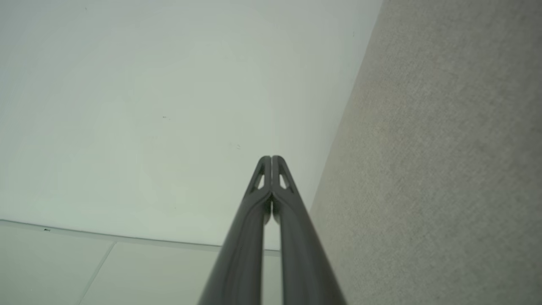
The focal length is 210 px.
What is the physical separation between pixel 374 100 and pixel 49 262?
1.18m

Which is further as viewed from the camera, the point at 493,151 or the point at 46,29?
the point at 46,29

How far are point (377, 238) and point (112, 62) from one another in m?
0.72

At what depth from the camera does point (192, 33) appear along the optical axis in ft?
1.67

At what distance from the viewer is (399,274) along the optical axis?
0.19 meters

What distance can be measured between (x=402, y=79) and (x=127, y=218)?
1.13m

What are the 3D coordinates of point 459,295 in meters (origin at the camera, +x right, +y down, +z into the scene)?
(0.132, 0.101, 0.136)

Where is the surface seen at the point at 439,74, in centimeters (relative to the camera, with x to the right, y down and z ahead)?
(14.0, -6.3, 16.7)

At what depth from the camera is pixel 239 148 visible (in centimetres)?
70.3

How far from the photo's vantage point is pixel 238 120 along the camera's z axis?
2.109ft

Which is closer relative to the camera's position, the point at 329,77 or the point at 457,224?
the point at 457,224

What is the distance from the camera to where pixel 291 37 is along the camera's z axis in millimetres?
506

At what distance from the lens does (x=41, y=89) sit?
57.8 cm

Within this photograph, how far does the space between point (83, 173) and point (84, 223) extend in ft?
1.04

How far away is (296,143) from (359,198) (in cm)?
41.7

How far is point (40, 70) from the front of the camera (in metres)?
0.55

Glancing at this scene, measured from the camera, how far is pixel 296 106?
2.008 feet

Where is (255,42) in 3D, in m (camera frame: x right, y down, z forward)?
(-0.038, -0.271, 0.517)

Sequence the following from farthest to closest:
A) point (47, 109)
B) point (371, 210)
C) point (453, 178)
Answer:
point (47, 109), point (371, 210), point (453, 178)

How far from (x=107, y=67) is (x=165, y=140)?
25.6cm

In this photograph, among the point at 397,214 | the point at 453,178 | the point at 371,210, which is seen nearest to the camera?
the point at 453,178

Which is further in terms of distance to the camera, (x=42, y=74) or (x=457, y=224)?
(x=42, y=74)

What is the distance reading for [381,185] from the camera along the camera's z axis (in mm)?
233
